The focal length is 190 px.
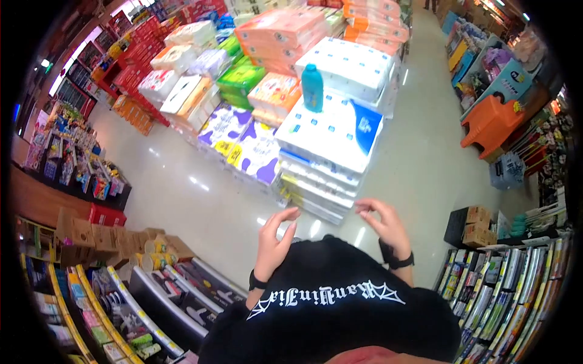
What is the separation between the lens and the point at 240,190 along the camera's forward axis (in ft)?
5.04

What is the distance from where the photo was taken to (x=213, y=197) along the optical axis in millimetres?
1887

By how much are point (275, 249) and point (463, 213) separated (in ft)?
5.66

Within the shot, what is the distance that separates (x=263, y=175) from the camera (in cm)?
87.9

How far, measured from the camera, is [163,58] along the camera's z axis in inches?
31.38

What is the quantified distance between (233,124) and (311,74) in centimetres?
60.5

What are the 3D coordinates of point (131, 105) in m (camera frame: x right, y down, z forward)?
(-2.047, -0.957, 1.474)

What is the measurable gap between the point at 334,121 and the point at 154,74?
1.27 m

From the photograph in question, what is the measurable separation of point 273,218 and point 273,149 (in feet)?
2.01

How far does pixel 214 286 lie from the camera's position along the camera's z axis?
1126mm

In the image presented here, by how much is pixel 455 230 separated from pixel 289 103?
1.74 metres

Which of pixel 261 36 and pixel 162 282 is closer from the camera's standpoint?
pixel 261 36

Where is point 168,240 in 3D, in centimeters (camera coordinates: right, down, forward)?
(-108.7, 49.7, 126.2)

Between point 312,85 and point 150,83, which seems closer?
point 312,85

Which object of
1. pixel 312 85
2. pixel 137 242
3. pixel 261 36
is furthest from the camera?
pixel 137 242

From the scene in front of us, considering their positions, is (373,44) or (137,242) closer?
(373,44)

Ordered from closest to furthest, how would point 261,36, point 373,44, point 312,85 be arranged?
1. point 312,85
2. point 261,36
3. point 373,44

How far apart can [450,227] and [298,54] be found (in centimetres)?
185.4

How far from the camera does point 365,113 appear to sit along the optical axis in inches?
24.80

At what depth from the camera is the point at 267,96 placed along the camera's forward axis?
2.583 feet

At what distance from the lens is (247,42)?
69.8 centimetres

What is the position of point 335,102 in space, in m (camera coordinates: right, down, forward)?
(0.148, -0.305, 0.651)

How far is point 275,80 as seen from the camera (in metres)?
0.81
